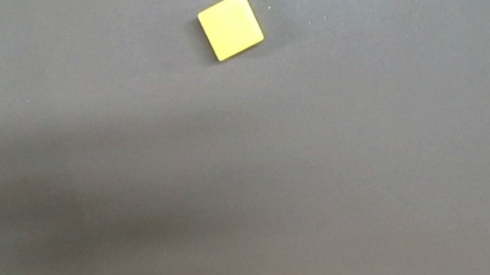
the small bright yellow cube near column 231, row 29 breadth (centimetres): 4.9
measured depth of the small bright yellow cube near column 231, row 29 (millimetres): 518
